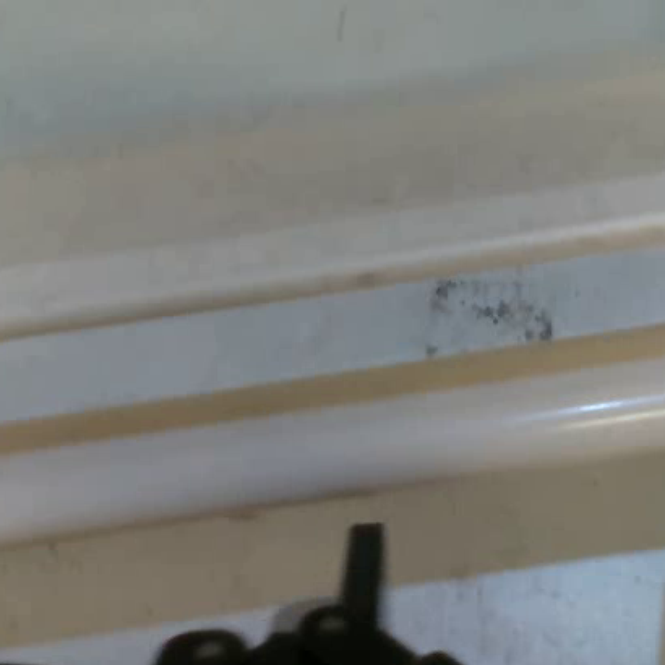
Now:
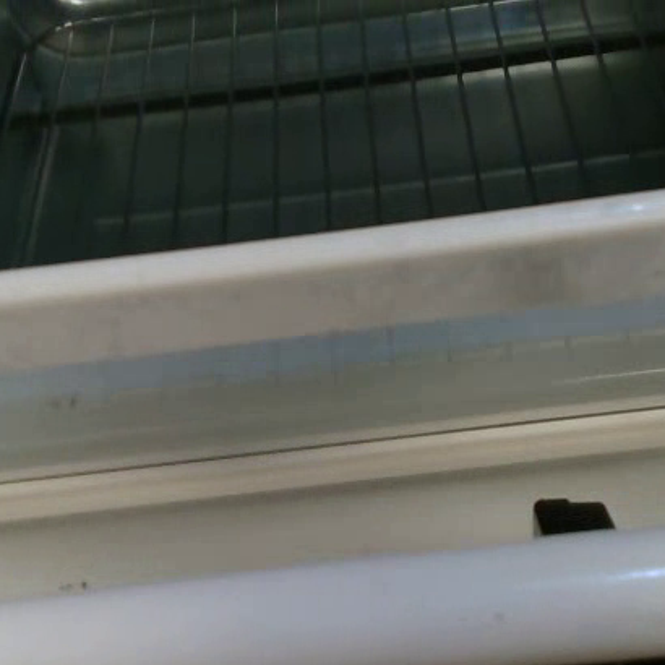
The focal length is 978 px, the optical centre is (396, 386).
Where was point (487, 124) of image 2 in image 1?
out of view
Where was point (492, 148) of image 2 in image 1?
out of view
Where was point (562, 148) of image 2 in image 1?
out of view
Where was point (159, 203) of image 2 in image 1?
out of view
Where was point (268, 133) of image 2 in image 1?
out of view
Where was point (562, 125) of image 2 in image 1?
out of view
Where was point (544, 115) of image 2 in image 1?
out of view
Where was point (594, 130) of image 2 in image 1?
out of view
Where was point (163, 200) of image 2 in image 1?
out of view
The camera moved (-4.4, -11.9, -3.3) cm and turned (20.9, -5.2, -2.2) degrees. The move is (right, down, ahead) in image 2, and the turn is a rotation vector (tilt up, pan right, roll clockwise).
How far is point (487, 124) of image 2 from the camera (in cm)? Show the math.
In image 1: out of view, so can't triangulate
Estimated depth ≈ 53.0 cm
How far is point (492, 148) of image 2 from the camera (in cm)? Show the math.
In image 1: out of view, so can't triangulate
Estimated depth ≈ 51.8 cm
